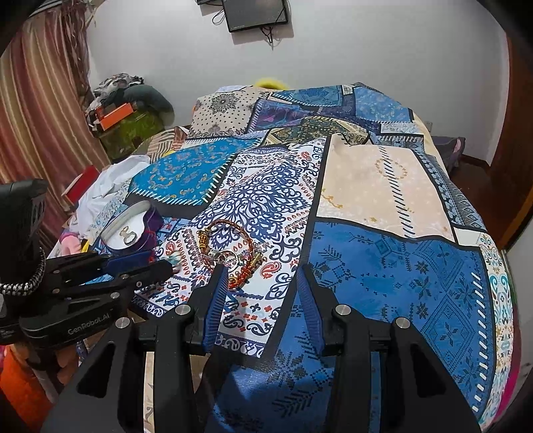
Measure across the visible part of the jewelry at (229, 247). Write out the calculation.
True size ≈ 4.6 cm
Edge pixels: (209, 268), (245, 232)
Size in the image = sqrt((245 - 209)^2 + (268 - 232)^2) = 51 px
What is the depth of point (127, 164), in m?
0.874
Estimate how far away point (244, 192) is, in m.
0.224
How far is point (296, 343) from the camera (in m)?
0.099
